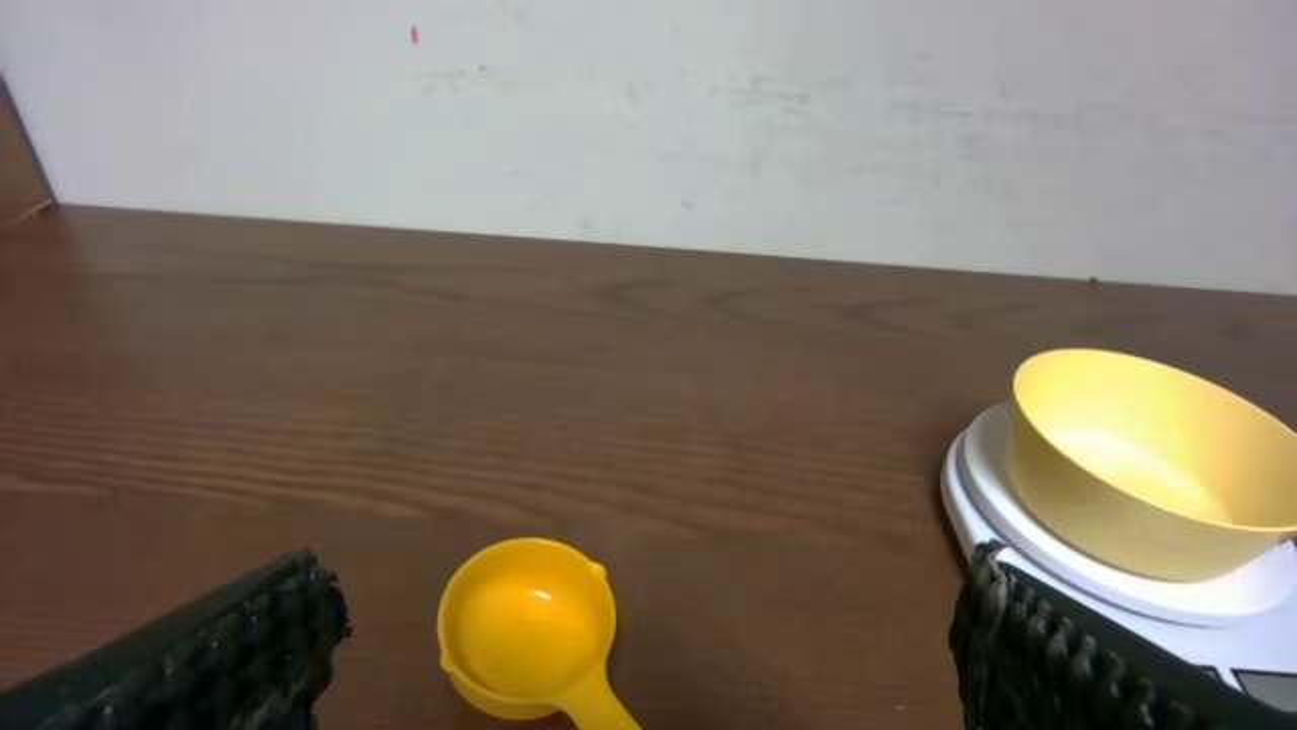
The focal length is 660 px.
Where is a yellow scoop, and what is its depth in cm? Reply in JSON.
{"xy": [529, 611], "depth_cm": 26.6}
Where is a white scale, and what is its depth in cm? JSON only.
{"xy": [1223, 619], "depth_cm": 26.6}
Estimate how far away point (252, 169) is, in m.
0.58
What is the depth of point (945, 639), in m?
0.28
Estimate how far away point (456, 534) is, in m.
0.31
